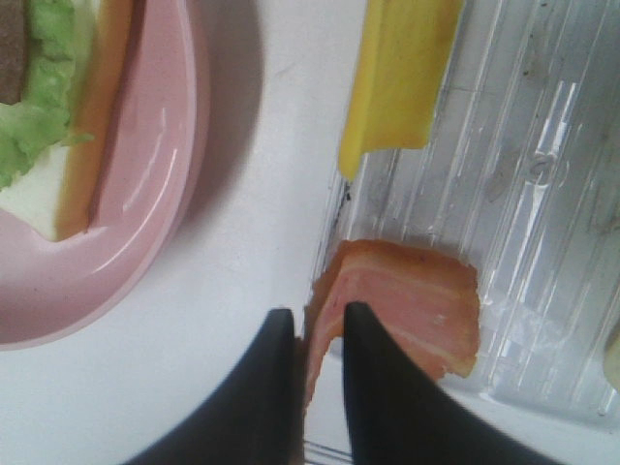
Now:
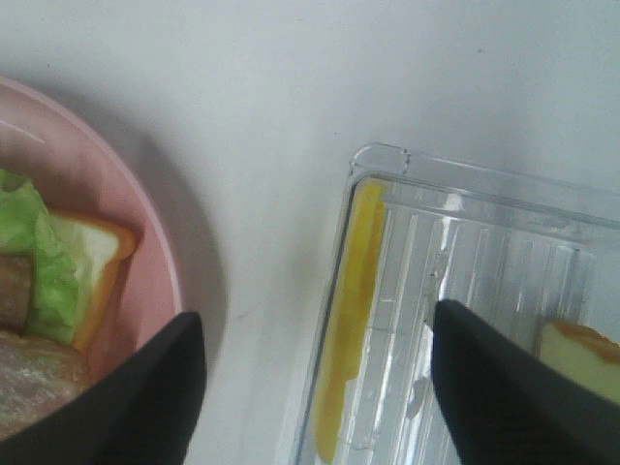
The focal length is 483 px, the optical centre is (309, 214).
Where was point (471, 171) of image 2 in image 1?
out of view
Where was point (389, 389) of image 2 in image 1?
[467, 167]
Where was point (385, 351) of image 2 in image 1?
[465, 117]
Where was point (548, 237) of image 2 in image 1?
out of view
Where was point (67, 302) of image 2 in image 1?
[67, 30]
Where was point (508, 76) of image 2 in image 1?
out of view
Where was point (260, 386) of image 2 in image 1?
[306, 158]
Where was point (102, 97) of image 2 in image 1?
out of view
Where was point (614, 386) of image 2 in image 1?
out of view
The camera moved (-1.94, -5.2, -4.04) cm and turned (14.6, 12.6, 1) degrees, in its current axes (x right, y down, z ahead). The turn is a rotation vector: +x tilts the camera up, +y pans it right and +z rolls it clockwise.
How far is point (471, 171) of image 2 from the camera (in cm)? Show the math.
In image 1: out of view, so can't triangulate
Estimated depth ≈ 17.8 cm
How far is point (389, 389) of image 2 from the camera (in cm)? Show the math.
In image 1: (467, 167)
Lens distortion: small
Without the rotation = (467, 167) rotated by (-14.6, -12.6, -1) degrees = (356, 289)
Shift in y = 289 - 389 = -100 px
Pixels from centre = 289 - 214 = 75 px
Depth = (focal length × move down - pixels from centre × move ahead) / shift = (483 × (-5.2) - 75 × (-4.04)) / (-100) = (-2511.6 - (-303)) / (-100) = -2208.6 / (-100) = 22.1 cm
